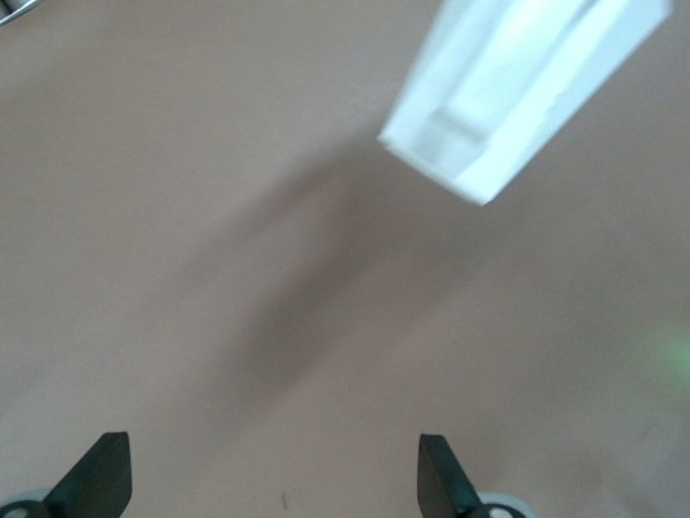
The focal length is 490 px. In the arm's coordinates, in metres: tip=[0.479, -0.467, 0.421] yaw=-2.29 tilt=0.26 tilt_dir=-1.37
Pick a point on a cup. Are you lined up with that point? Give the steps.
Cup: at (528, 65)
Spot straight below the gripper: (241, 372)
Error right in the image: about 0.164 m
Error up in the image: about 0.204 m
Image right, in the arm's axes = (cos(yaw), sin(yaw)) = (cos(-2.29), sin(-2.29)) = (-0.659, -0.752)
Image up, in the arm's axes = (-sin(yaw), cos(yaw)) = (0.752, -0.659)
Move = error right * image right + error up * image up = 0.164 * (-0.659, -0.752) + 0.204 * (0.752, -0.659) = (0.045, -0.258) m
New position = tip + move = (0.479, -0.467) + (0.045, -0.258) = (0.524, -0.725) m
Distance to move = sqrt(0.045^2 + (-0.258)^2) = 0.262 m
Lined up (within 0.02 m)? 0.262 >= 0.02, so no
